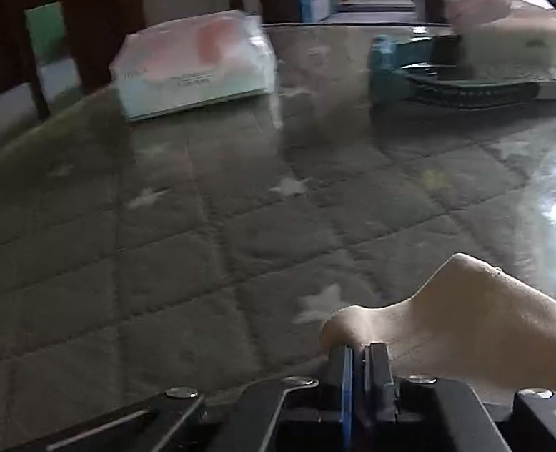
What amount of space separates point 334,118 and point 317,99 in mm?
39

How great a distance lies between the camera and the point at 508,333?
0.524ft

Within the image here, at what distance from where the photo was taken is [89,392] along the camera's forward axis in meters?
0.186

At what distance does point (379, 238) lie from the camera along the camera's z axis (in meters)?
0.235

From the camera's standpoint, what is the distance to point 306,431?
9.9 centimetres

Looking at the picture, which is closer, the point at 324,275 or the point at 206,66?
the point at 324,275

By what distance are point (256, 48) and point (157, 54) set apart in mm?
75

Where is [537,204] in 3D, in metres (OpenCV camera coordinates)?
(0.127, -0.011, 0.240)

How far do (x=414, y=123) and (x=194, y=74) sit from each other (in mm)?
169

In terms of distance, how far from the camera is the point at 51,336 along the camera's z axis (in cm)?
21.4

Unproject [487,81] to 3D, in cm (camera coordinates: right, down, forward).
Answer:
(14.1, -10.1, 33.6)

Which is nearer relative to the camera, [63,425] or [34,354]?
[63,425]

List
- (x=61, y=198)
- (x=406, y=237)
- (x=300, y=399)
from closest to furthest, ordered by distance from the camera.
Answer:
(x=300, y=399), (x=406, y=237), (x=61, y=198)

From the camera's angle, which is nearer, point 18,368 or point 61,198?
point 18,368

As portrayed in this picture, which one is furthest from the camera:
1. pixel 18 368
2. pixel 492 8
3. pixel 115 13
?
pixel 115 13

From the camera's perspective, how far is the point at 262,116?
0.372 m

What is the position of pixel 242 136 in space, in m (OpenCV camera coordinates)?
(-0.024, -0.059, 0.348)

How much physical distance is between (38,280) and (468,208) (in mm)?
216

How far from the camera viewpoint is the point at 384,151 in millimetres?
303

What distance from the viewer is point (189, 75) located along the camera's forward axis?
388 mm

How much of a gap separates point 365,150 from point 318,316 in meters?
0.135

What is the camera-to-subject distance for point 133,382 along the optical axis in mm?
188

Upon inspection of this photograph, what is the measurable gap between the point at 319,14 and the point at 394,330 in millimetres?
3422
